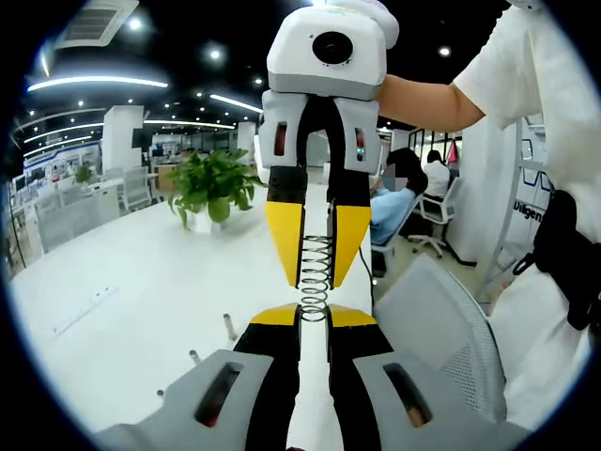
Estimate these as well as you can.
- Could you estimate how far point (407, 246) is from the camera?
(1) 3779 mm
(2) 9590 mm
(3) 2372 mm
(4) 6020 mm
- 3
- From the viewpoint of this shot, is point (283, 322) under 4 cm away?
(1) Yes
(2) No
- 2
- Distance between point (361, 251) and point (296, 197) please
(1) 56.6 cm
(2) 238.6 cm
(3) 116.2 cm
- 1
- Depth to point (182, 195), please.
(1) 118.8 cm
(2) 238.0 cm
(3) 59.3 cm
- 3
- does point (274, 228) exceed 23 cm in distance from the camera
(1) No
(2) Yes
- 1
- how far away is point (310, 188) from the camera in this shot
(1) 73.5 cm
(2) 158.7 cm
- 2
